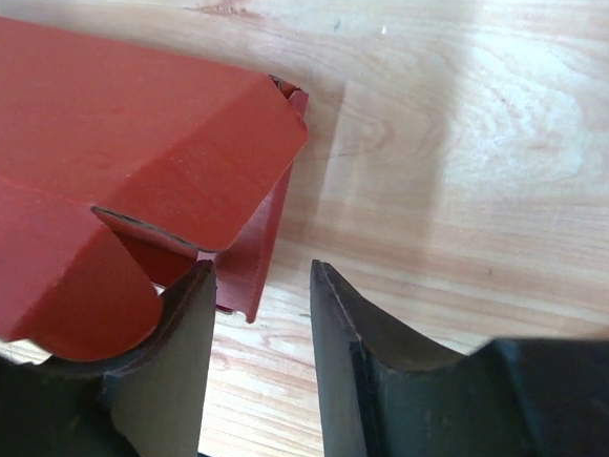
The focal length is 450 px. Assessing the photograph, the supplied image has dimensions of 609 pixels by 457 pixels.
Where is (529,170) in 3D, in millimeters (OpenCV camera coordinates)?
(70, -18, 147)

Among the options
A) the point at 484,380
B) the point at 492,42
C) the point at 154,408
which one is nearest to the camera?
the point at 484,380

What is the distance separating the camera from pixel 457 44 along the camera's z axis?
0.14 metres

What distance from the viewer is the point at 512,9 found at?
13.5 centimetres

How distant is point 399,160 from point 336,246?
39 millimetres

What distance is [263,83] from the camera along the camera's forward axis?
136 millimetres

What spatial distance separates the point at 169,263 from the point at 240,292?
28mm

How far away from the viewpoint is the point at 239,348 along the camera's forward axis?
0.20 m

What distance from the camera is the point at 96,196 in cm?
8.0

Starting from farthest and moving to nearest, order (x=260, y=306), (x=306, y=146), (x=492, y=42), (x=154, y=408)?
(x=260, y=306)
(x=306, y=146)
(x=492, y=42)
(x=154, y=408)

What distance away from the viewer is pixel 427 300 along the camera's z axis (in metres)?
0.17

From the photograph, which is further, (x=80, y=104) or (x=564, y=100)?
(x=564, y=100)

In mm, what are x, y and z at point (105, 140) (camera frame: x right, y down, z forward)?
(-45, -20, 97)

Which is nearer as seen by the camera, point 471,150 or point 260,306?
point 471,150

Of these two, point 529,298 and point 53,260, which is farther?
point 529,298

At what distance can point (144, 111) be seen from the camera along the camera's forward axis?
110 millimetres

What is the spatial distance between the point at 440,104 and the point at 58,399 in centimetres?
13.7

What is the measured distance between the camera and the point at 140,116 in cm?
10.8

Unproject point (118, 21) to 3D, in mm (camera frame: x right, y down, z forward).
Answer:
(-72, -80, 165)

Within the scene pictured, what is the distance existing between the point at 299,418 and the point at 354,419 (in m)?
0.13

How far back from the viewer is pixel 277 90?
0.14 metres

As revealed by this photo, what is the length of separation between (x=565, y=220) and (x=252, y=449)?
16.2 centimetres

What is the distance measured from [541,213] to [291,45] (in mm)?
98
